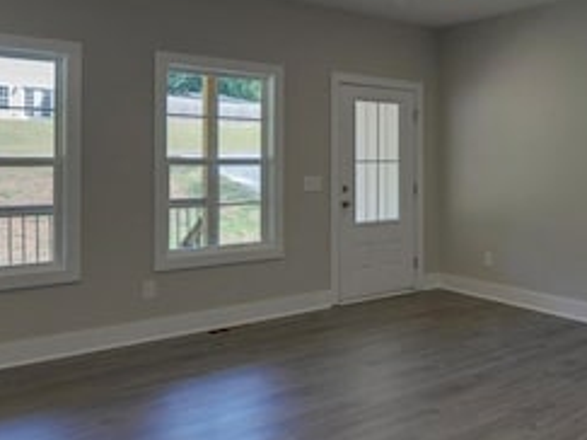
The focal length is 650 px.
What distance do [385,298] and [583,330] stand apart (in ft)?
6.56

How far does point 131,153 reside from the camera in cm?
513

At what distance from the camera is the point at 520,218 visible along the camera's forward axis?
5.72m

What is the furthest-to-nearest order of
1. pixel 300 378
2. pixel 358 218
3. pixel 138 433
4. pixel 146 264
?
pixel 358 218 > pixel 146 264 > pixel 300 378 > pixel 138 433

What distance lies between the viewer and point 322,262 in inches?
238

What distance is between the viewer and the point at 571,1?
198 inches

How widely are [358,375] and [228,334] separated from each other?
4.72 feet

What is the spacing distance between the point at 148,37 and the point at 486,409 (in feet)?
11.7

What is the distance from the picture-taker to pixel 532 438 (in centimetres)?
309

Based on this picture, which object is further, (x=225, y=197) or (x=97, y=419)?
(x=225, y=197)

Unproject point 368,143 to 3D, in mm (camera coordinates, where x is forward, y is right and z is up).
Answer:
(6296, 761, 749)

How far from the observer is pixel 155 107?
17.0 feet

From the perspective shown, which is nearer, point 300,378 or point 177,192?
point 300,378

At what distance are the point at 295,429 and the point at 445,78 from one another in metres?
4.23

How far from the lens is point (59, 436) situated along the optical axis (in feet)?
11.9

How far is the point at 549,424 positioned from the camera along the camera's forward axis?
10.6 feet

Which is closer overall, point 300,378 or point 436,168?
point 300,378

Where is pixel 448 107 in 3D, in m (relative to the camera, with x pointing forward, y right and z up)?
(6.50, 1.61, 1.16)

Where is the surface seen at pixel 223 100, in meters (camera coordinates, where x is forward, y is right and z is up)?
(5.54, -0.52, 1.00)

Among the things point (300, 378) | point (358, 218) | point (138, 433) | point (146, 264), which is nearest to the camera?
point (138, 433)

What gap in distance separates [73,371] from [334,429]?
1.99 metres

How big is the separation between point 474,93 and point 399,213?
142cm

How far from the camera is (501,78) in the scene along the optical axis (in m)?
5.81
